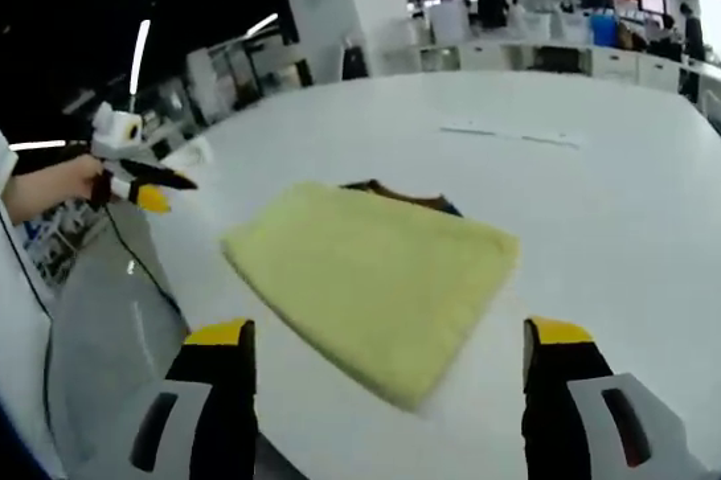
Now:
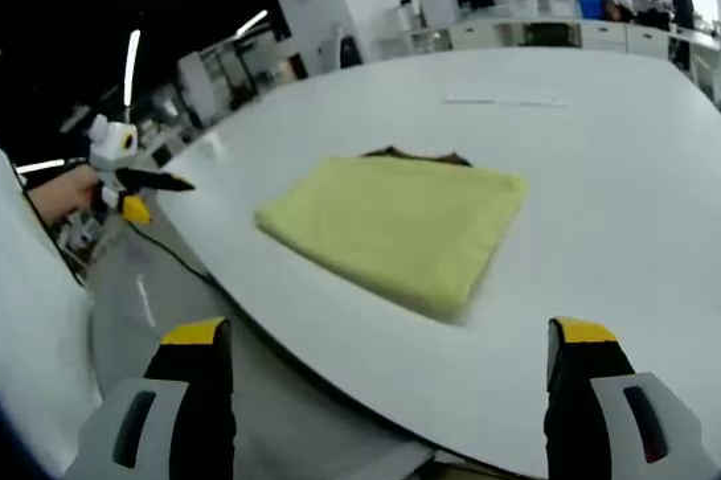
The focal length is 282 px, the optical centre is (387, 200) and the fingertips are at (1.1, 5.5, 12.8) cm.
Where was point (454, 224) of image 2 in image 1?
[427, 291]
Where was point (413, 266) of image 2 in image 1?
[375, 337]
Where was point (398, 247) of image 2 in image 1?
[361, 312]
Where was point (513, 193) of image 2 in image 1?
[503, 257]
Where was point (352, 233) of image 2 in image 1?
[314, 284]
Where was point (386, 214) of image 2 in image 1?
[354, 267]
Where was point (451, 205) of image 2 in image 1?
[428, 266]
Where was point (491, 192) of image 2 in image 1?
[476, 253]
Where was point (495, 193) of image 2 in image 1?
[481, 255]
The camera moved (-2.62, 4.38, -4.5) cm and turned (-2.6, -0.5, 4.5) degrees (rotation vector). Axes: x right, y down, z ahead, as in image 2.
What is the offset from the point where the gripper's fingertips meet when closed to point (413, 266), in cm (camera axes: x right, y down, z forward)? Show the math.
Same point in image 1: (375, 337)
Lens distortion: too large to triangulate
Estimated depth ≈ 27.2 cm
Right of the camera = (x - centre x) · depth / focal length = (413 - 387) · 27.2 / 282 = 2.5 cm
Down from the camera = (y - centre y) · depth / focal length = (266 - 200) · 27.2 / 282 = 6.4 cm
From the fingertips = (right, down, depth) - fingertips = (2.5, 6.4, 27.2) - (1.1, 5.5, 12.8) = (1.4, 0.9, 14.4) cm
Between the fingers? no
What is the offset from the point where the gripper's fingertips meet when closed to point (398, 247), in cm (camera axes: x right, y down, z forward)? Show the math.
Same point in image 1: (361, 312)
Lens distortion: too large to triangulate
Estimated depth ≈ 29.6 cm
Right of the camera = (x - centre x) · depth / focal length = (398 - 387) · 29.6 / 282 = 1.2 cm
Down from the camera = (y - centre y) · depth / focal length = (247 - 200) · 29.6 / 282 = 4.9 cm
From the fingertips = (right, down, depth) - fingertips = (1.2, 4.9, 29.6) - (1.1, 5.5, 12.8) = (0.1, -0.6, 16.8) cm
Between the fingers? no
